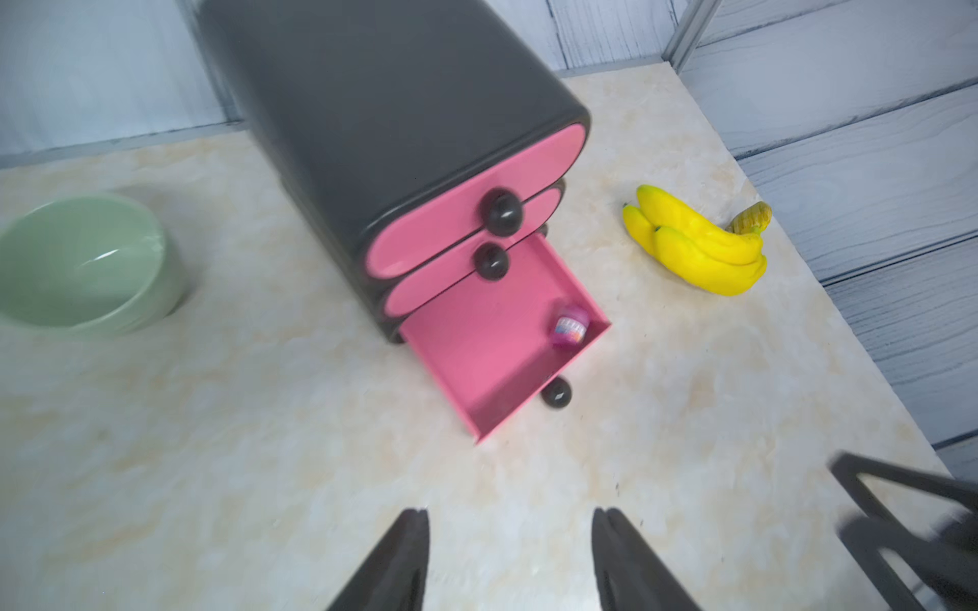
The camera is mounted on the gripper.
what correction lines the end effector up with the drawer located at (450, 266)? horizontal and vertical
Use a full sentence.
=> Lining the jaws up with the drawer located at (450, 266) requires a translation of 3.5 cm to the left and 0.9 cm up.
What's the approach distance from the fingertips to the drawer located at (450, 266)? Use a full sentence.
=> Measured along the approach axis, the fingertips are short of the drawer located at (450, 266) by 17.6 cm.
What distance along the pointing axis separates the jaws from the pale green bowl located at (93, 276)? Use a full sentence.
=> In the pointing direction, the distance still to close between the jaws and the pale green bowl is 21.4 cm.
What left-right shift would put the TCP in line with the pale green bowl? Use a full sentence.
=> Relative to the jaws, the side-to-side position of the pale green bowl is 34.5 cm to the left.
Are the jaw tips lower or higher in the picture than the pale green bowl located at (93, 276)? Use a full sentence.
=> The jaw tips are lower in the picture.
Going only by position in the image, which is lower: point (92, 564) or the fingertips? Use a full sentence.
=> In the image, point (92, 564) appears lower than the fingertips.
